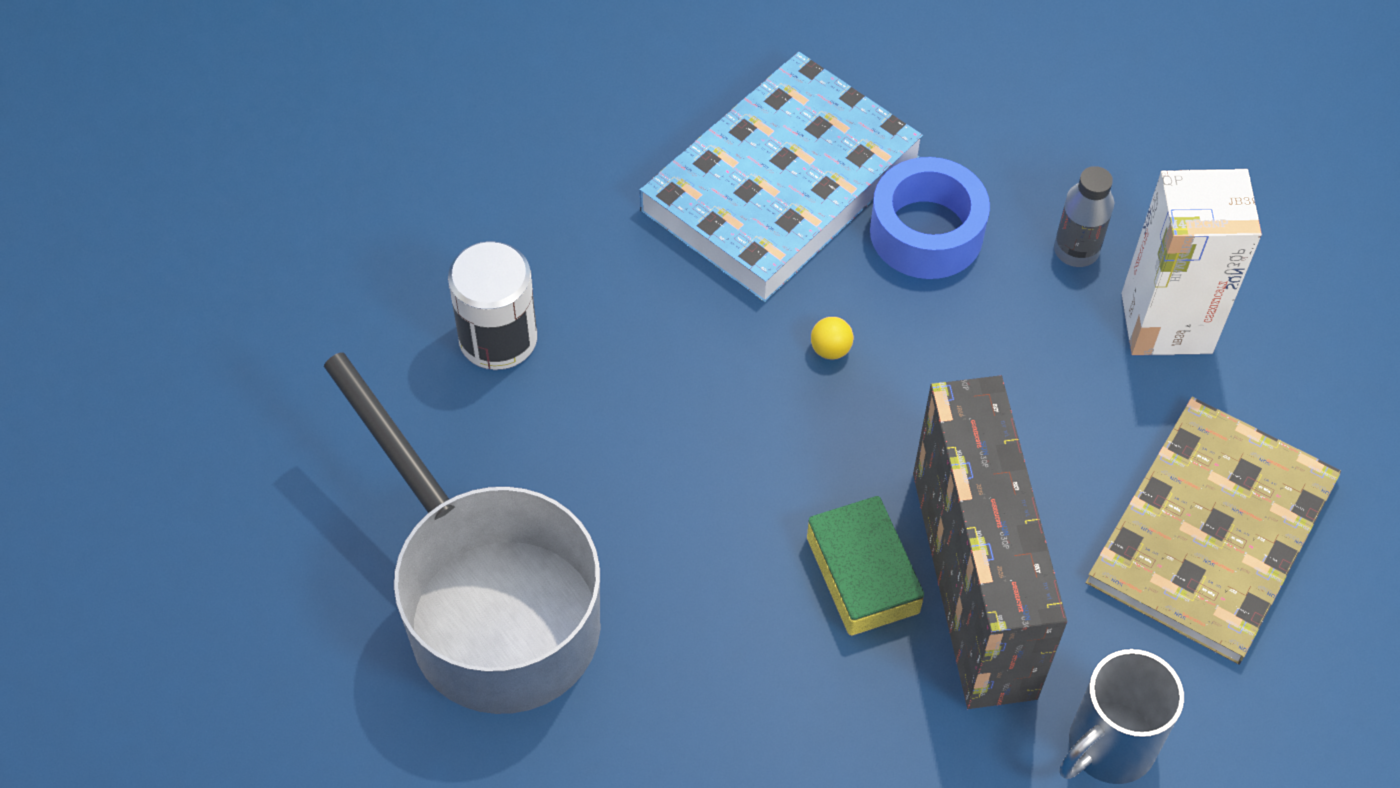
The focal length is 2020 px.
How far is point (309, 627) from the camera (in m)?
1.756
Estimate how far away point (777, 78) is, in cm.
203.9
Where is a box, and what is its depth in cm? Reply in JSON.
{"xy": [987, 543], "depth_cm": 162.7}
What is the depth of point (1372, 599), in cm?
177.7
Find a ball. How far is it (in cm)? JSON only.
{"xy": [832, 338], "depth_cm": 187.4}
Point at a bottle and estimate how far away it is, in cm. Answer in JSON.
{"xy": [1085, 218], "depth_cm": 189.8}
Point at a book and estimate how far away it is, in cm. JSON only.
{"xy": [1214, 529], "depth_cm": 179.3}
